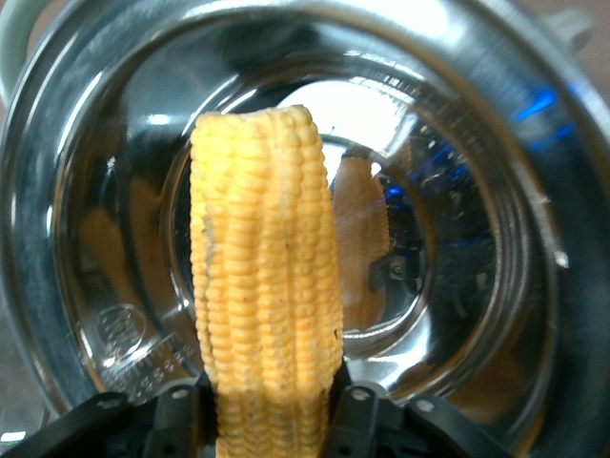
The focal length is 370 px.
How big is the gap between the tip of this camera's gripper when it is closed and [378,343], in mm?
74

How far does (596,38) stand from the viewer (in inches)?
6.55

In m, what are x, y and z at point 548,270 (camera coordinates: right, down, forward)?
(0.098, 0.016, 0.148)

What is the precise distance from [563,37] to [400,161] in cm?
9.0

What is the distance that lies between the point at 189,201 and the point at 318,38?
0.12 m

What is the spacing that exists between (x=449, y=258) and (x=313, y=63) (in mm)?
119

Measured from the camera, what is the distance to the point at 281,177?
0.11 meters

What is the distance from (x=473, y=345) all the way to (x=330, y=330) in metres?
0.10

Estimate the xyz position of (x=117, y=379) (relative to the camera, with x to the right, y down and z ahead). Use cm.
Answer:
(-10.4, 8.1, 20.0)

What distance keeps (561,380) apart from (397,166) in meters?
0.12

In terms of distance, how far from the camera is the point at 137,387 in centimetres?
20.3

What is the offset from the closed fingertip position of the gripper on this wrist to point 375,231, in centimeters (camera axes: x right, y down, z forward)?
(4.8, -5.9, 3.8)

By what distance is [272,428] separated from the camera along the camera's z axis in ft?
0.40

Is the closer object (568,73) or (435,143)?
(568,73)

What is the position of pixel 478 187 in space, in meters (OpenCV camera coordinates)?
(0.079, -0.020, 0.169)

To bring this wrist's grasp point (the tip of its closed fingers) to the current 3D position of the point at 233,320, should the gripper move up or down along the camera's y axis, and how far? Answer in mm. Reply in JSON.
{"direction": "up", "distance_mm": 33}

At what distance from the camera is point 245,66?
17.9cm

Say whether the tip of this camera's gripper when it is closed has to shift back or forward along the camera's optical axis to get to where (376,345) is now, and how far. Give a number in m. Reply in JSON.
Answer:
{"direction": "forward", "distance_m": 0.053}

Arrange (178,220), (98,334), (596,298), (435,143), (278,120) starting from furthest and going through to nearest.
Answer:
(178,220), (98,334), (435,143), (596,298), (278,120)

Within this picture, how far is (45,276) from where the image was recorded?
0.585 feet

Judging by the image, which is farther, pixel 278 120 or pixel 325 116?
pixel 325 116

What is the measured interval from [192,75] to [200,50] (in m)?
0.01

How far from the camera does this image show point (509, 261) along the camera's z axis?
16.9 cm

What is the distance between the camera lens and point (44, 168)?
16.5 centimetres

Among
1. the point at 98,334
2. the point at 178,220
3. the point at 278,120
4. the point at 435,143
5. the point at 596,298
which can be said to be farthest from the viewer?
the point at 178,220

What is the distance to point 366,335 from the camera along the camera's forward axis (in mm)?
216

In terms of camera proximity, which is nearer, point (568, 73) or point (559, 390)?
point (568, 73)
